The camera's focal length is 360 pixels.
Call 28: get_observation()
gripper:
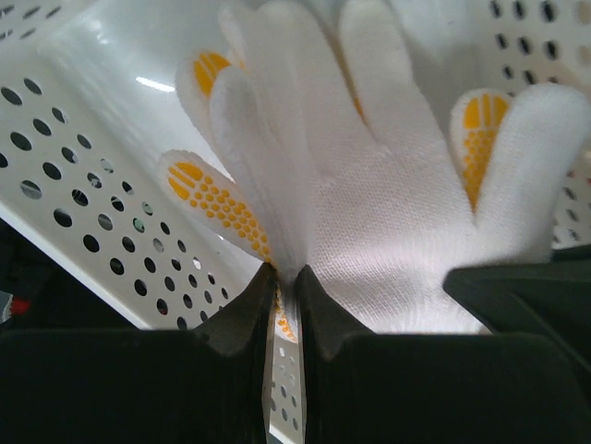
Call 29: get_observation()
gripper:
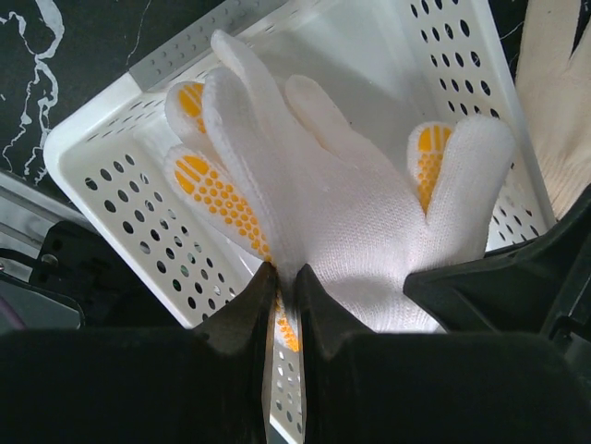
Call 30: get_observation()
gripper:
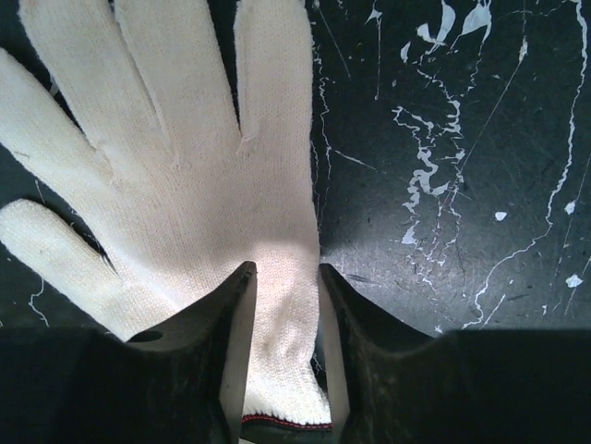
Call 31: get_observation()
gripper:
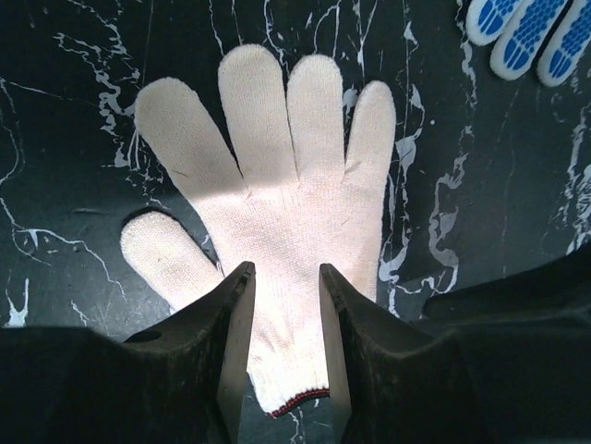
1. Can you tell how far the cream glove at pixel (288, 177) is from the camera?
about 0.188 m
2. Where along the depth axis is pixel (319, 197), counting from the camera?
about 0.198 m
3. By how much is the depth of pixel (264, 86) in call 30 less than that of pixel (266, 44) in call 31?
0.042 m
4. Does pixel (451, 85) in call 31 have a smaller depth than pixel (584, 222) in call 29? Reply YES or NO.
NO
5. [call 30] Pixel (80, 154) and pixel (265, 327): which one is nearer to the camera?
pixel (80, 154)
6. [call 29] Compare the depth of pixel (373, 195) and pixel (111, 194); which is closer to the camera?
pixel (373, 195)
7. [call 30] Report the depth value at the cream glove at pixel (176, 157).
about 0.141 m
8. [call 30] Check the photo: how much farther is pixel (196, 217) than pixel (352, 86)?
about 0.021 m
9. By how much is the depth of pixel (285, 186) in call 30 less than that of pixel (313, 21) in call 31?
0.029 m
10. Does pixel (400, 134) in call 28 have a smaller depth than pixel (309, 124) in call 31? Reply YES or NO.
YES
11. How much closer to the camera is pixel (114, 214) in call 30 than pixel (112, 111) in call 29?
0.024 m
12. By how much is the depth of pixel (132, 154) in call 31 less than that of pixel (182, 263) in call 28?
0.041 m
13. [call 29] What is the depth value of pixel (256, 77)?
about 0.140 m
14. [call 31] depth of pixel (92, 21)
about 0.146 m
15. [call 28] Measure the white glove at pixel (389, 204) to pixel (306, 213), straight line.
about 0.035 m
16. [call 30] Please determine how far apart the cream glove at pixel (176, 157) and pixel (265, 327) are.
about 0.084 m
